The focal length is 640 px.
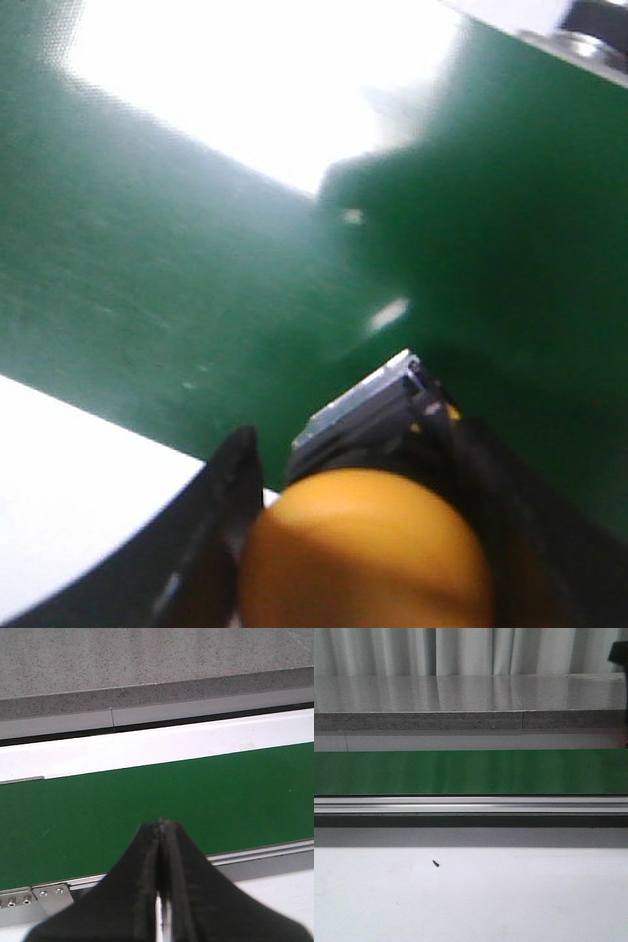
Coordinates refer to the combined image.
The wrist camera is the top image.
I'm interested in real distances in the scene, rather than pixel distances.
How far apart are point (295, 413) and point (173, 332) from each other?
0.143ft

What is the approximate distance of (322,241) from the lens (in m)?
0.18

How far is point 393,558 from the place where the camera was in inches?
3.23

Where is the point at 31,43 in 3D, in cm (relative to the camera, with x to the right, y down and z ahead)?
(-7.8, -7.4, 18.2)

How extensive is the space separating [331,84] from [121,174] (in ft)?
0.21

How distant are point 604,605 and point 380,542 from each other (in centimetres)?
2.9

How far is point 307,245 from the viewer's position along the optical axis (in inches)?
7.26

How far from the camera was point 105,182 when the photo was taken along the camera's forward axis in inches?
7.39

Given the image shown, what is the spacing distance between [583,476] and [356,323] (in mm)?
81

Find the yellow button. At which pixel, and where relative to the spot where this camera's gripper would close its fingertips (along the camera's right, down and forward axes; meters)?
(364, 550), offset (-0.003, 0.001, -0.034)

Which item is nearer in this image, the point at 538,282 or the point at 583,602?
the point at 583,602

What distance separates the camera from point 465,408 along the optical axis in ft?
0.62

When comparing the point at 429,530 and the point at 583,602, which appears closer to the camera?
the point at 583,602

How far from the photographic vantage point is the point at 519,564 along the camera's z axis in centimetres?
7.7

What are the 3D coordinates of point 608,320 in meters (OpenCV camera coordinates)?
(0.083, 0.002, 0.178)

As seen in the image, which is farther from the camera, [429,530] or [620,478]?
[620,478]

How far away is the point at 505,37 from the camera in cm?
16.6

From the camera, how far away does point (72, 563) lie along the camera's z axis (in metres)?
0.29

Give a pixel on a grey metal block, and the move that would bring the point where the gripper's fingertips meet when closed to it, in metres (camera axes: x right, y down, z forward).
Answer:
(364,398), offset (0.001, -0.012, 0.016)
